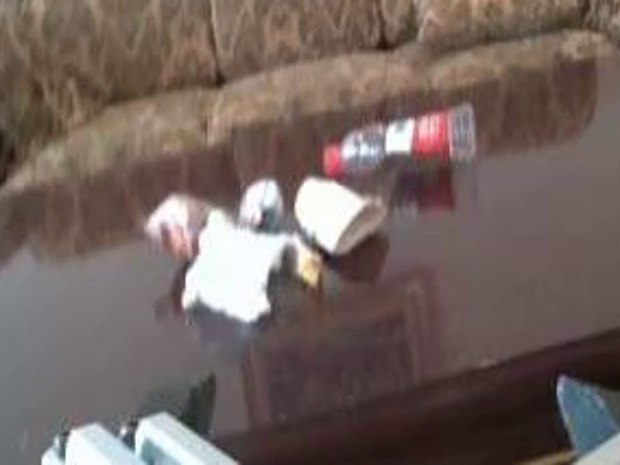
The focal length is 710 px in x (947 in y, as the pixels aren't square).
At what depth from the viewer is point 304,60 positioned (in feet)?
7.52

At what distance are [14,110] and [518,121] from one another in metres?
1.34

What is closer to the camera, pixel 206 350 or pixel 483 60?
pixel 206 350

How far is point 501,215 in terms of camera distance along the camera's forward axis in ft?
2.88

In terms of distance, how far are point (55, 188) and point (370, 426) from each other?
921 mm

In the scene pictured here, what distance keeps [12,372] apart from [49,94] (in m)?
1.30

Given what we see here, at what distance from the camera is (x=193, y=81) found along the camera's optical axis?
2288 mm

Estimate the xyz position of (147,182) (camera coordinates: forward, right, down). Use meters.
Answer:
(1.263, -0.285, -0.068)

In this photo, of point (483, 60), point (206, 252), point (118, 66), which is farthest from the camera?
point (118, 66)

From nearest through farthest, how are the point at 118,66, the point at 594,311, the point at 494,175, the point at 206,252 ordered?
the point at 594,311 < the point at 206,252 < the point at 494,175 < the point at 118,66

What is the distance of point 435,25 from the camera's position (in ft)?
6.44

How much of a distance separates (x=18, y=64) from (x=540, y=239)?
1547 mm

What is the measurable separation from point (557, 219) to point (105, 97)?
1751 mm

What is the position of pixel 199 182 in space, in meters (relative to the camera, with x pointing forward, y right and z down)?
(1.214, -0.186, -0.065)

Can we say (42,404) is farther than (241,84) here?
No

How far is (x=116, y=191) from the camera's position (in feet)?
4.17

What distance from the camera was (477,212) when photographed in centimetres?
89.3

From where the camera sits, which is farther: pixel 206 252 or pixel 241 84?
pixel 241 84

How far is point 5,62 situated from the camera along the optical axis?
187.9 centimetres

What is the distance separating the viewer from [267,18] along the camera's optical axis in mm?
2286

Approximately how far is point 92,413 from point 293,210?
0.37 metres

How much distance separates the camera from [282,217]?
923 mm

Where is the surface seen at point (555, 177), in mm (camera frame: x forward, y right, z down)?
(939, 330, -55)
